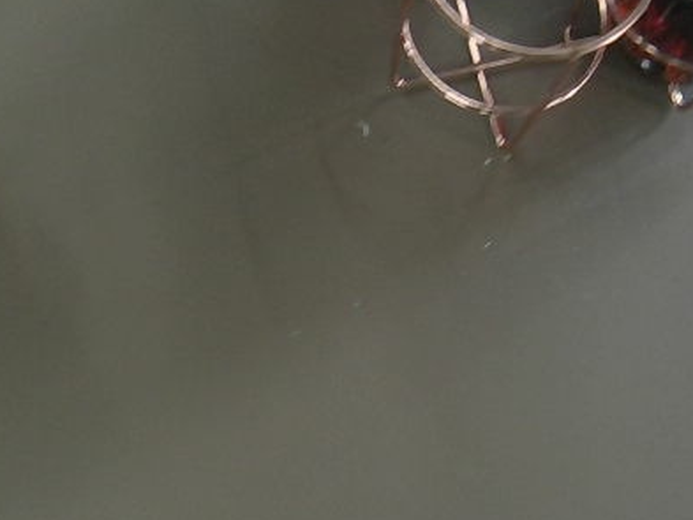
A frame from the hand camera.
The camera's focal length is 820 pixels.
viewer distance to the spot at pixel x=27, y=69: 39.5 cm
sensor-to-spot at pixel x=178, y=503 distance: 36.7 cm
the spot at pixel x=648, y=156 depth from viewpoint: 39.7 cm
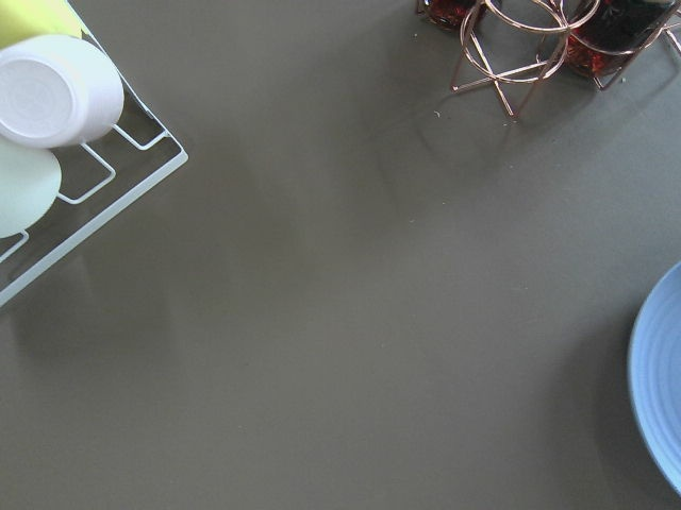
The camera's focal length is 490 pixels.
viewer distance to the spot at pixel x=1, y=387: 38.5 cm
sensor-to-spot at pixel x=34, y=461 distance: 37.0 cm
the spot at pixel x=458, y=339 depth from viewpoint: 39.0 cm
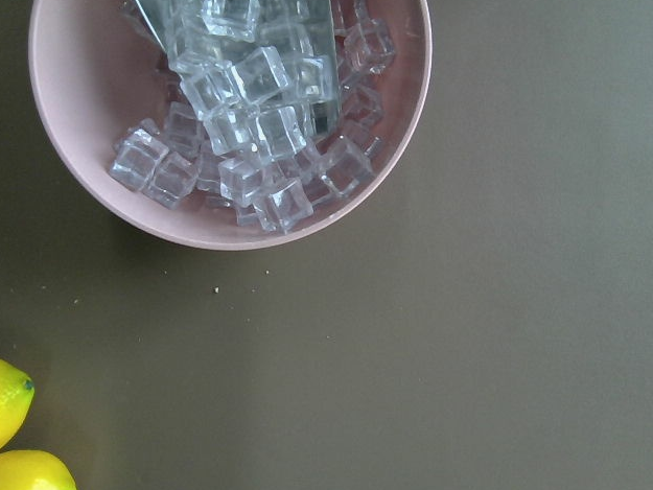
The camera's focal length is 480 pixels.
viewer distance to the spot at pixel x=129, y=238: 33.9 cm
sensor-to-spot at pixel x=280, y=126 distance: 24.9 cm
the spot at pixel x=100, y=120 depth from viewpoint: 27.8 cm
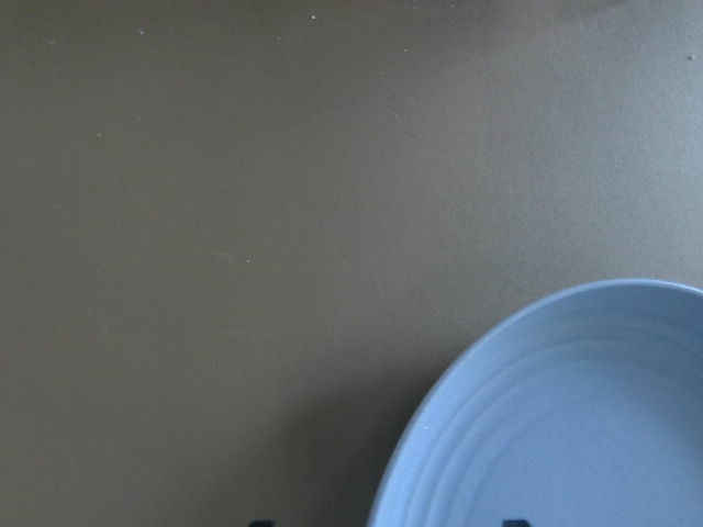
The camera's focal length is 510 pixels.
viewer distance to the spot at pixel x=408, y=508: 16.7 cm
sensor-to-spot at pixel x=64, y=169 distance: 17.9 cm
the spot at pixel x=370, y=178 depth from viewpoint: 20.6 cm
